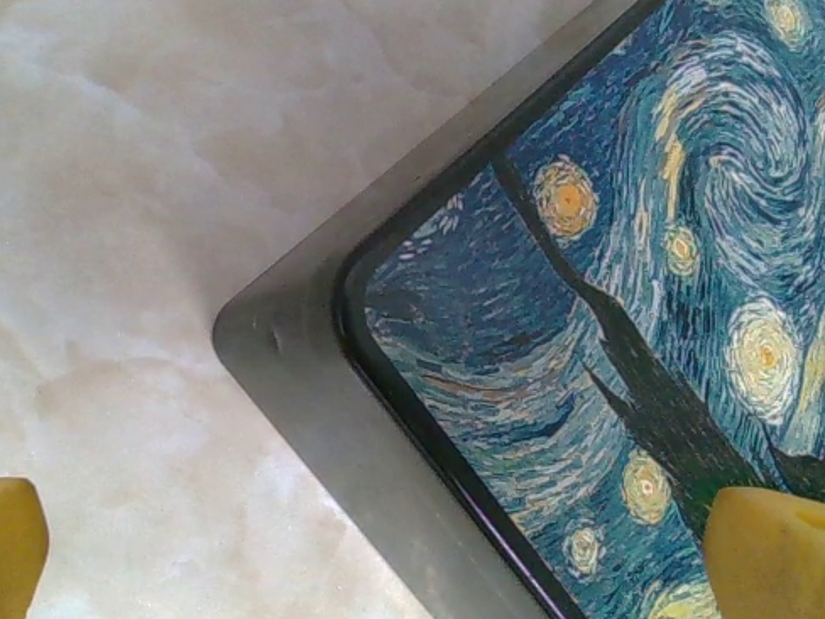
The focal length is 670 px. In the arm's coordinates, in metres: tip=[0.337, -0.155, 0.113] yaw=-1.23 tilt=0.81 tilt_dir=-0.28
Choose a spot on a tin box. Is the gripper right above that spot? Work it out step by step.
Tin box: pixel (634, 286)
Going straight down, the gripper lands at: (179, 458)
Offset right in the picture: about 0.074 m
Offset up in the picture: about 0.041 m
Picture right, in the arm's axes = (cos(yaw), sin(yaw)) = (cos(-1.23), sin(-1.23)) = (0.334, -0.942)
Picture up, in the arm's axes = (-sin(yaw), cos(yaw)) = (0.942, 0.334)
Move = offset right * picture right + offset up * picture up = 0.074 * (0.334, -0.942) + 0.041 * (0.942, 0.334) = (0.063, -0.056) m
New position = tip + move = (0.337, -0.155) + (0.063, -0.056) = (0.400, -0.211) m
Distance to move = sqrt(0.063^2 + (-0.056)^2) = 0.084 m
Lined up (within 0.02 m)? 0.084 >= 0.02, so no
